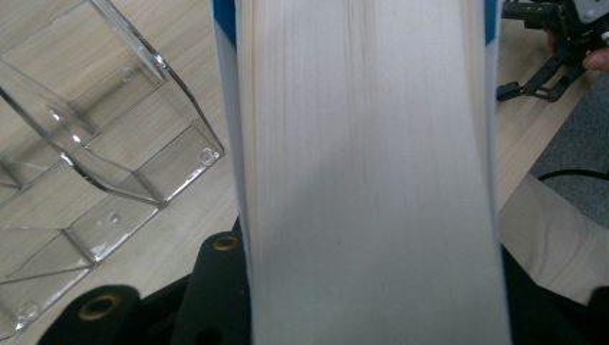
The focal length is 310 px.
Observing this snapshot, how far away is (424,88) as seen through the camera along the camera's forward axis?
2.52 inches

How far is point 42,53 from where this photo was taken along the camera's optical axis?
319 millimetres

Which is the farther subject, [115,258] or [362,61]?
[115,258]

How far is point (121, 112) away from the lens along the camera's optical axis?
1.039 feet

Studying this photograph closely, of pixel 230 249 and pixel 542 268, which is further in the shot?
pixel 542 268

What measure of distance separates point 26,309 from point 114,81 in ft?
0.74

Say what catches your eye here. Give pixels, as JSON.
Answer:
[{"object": "clear acrylic rack", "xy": [94, 144]}]

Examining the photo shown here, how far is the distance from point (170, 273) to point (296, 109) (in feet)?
0.93

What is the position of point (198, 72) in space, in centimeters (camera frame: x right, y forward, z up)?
(-11.4, 33.4, 10.8)

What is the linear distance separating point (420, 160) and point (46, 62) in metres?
0.40

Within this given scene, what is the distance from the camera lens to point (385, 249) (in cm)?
6.1

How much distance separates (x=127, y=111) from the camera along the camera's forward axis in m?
0.32

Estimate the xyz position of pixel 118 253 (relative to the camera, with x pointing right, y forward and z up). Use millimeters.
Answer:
(-176, 292, -76)

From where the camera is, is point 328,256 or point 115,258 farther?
point 115,258

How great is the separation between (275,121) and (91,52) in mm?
361

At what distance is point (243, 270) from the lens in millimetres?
76

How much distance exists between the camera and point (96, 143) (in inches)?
12.12

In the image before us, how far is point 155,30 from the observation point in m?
0.34
